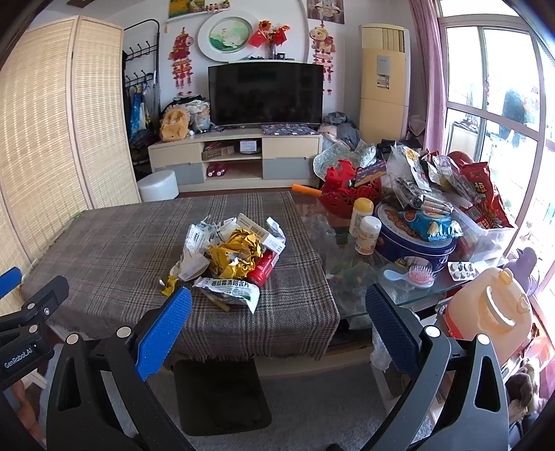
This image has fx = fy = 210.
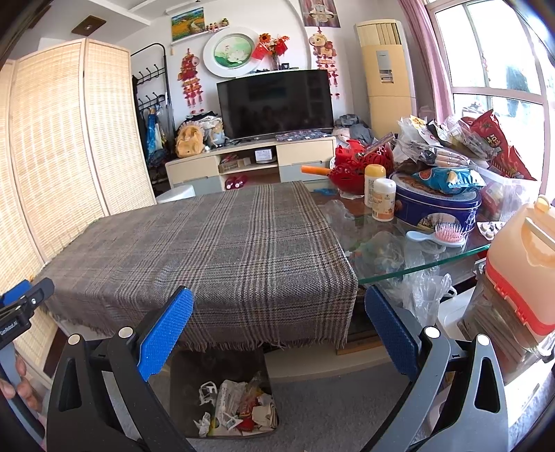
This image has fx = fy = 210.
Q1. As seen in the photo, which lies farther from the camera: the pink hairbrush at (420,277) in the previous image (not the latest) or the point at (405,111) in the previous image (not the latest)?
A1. The point at (405,111) in the previous image (not the latest).

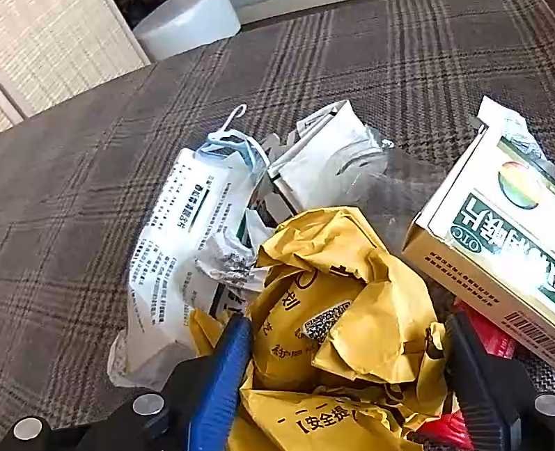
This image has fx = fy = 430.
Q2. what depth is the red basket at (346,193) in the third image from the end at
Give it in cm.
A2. 53.8 cm.

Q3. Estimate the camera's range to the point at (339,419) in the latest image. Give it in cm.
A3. 9.4 cm.

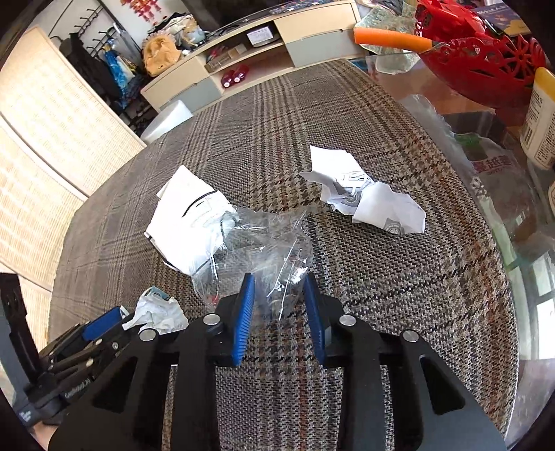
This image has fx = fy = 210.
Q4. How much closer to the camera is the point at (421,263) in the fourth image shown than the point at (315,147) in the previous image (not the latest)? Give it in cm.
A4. 11.9 cm.

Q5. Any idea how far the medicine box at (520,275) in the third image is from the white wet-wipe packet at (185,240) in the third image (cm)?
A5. 16.0 cm.

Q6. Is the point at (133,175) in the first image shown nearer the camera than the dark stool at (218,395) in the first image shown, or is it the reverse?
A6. The dark stool at (218,395) in the first image shown.

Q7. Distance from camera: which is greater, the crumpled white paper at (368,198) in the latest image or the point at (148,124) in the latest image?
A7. The point at (148,124) in the latest image.

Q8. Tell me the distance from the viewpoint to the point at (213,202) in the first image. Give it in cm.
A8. 71.1 cm.

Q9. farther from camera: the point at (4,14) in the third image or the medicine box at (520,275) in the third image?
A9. The point at (4,14) in the third image.

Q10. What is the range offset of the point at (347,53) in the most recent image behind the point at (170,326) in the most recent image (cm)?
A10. 77.8 cm.

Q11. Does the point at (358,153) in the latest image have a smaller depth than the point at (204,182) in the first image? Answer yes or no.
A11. Yes.

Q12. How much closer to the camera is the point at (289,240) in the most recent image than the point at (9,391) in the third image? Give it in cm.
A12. 15.7 cm.

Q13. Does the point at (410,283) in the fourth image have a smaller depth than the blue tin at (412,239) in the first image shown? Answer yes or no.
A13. Yes.

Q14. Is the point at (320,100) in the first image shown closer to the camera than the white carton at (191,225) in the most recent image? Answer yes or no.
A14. No.

